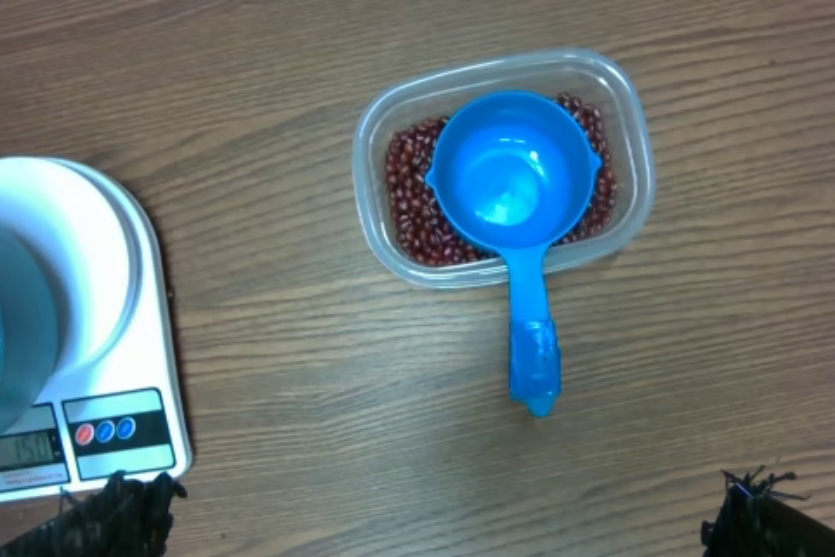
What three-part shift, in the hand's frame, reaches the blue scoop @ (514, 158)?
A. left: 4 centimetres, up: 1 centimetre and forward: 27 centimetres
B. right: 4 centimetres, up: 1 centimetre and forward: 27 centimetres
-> B.
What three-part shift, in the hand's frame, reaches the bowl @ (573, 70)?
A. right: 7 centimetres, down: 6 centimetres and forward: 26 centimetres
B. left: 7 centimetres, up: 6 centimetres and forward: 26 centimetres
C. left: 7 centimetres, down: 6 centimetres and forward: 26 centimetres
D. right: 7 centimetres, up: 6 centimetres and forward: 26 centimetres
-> D.
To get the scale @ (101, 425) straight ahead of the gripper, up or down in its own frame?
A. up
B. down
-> B.
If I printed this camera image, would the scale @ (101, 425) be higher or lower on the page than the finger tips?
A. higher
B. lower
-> A.
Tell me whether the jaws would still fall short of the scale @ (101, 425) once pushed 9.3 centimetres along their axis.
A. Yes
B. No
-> A.
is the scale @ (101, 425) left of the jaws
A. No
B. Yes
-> B.
